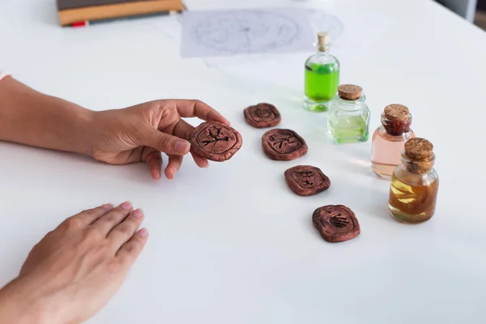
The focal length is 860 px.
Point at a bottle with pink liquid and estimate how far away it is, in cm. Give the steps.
Pixel: (390, 139)
Opposite edges: (380, 176), (401, 104)
Size in the image = sqrt((401 - 380)^2 + (176 - 104)^2) = 75 px
Physical size ≈ 7.4 cm
Distance from the camera = focal length * physical size / size in the image = 860 * 7.4 / 75 = 84.9 cm
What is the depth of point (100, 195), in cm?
85.7
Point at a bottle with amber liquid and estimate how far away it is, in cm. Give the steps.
Pixel: (414, 184)
Opposite edges: (409, 223), (420, 138)
Size in the image = sqrt((420 - 409)^2 + (223 - 138)^2) = 86 px
Physical size ≈ 7.8 cm
Distance from the camera = focal length * physical size / size in the image = 860 * 7.8 / 86 = 78.0 cm
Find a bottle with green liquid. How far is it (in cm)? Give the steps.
Pixel: (321, 76)
Opposite edges: (318, 111), (326, 32)
Size in the image = sqrt((326 - 318)^2 + (111 - 32)^2) = 79 px
Physical size ≈ 8.9 cm
Distance from the camera = focal length * physical size / size in the image = 860 * 8.9 / 79 = 96.9 cm
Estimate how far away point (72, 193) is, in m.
0.860
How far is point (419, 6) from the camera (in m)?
1.250
